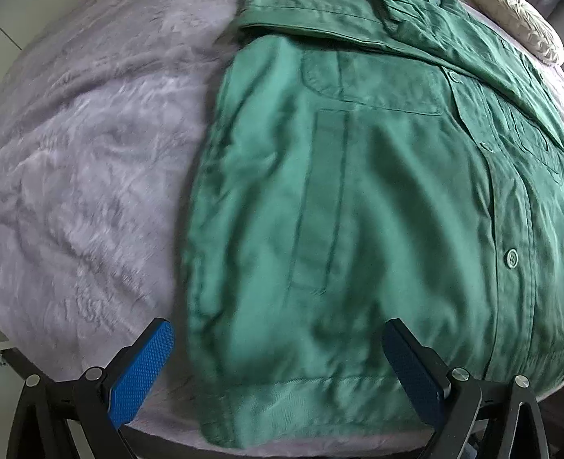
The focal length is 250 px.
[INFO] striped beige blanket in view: No.
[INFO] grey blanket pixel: <70, 180>
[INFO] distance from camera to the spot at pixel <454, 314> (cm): 12
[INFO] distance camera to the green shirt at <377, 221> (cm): 14
